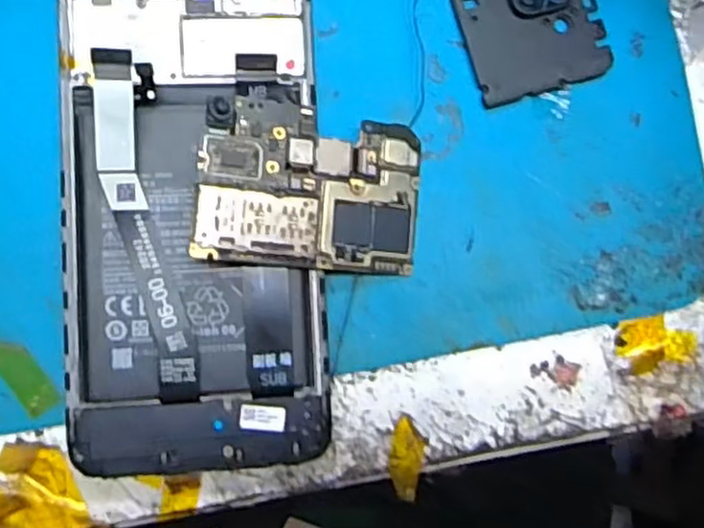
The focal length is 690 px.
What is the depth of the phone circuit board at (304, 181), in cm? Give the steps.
Opposite edges: (196, 181), (418, 181)
Actual span ≈ 6.3 cm
Span in the image = 418 - 196 = 222 px
Depth = focal length * actual span / span in the image = 690 * 6.3 / 222 = 19.6 cm
